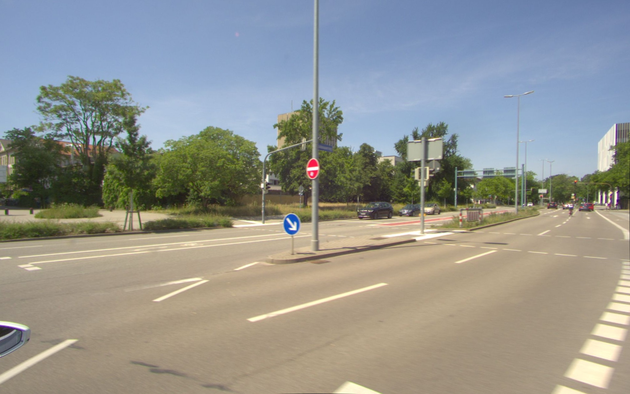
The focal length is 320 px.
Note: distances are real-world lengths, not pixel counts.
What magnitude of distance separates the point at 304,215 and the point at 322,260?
18.8 m

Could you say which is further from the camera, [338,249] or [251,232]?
[251,232]

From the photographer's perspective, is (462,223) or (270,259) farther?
(462,223)

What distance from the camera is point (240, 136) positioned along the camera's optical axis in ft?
94.5

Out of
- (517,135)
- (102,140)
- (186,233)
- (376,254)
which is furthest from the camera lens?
(102,140)

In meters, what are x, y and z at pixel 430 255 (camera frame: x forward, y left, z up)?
(9.46, -3.37, -1.50)

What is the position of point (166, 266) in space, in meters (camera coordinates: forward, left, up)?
(8.12, 3.75, -1.53)

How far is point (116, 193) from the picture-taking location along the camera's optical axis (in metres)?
37.9

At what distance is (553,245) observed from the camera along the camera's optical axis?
11.8m

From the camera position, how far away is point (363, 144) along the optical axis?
58.1 metres

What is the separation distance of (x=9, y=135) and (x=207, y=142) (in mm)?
35670

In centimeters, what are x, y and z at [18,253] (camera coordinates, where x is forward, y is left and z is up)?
(1063, 980, -161)

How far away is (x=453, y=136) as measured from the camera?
239ft

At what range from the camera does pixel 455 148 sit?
73862mm

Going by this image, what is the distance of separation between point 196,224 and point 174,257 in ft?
39.2

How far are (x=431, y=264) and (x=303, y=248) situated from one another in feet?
13.8

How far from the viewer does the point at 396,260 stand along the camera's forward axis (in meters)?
8.76

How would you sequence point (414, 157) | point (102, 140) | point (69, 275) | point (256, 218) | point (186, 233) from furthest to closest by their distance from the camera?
point (102, 140), point (256, 218), point (186, 233), point (414, 157), point (69, 275)

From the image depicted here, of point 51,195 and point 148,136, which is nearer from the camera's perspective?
point 148,136

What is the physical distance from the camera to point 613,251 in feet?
33.5

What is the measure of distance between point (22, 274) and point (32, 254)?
396cm

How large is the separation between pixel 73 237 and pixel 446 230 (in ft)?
63.5

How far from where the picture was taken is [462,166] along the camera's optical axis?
70.6m
